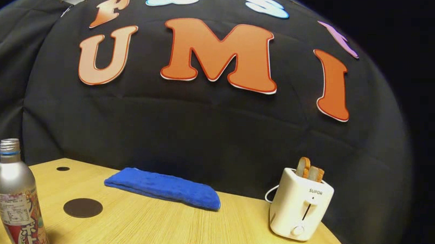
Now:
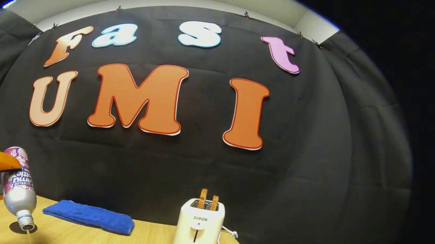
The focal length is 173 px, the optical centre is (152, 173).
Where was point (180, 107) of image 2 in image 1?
[273, 67]
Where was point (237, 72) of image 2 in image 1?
[316, 44]
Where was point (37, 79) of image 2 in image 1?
[84, 39]
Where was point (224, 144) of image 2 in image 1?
[318, 110]
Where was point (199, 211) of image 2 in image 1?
[310, 182]
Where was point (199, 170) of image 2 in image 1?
[292, 136]
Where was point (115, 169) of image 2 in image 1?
[199, 131]
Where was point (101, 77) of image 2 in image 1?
[171, 30]
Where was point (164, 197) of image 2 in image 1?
[251, 166]
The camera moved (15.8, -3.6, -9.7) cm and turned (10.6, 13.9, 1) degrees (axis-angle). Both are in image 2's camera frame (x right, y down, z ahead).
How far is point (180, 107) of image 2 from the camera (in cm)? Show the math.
Match in image 1: (273, 67)
Lens distortion: too large to triangulate
Depth ≈ 56.0 cm
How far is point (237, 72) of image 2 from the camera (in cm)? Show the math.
Match in image 1: (316, 44)
Lens distortion: too large to triangulate
Depth ≈ 47.9 cm
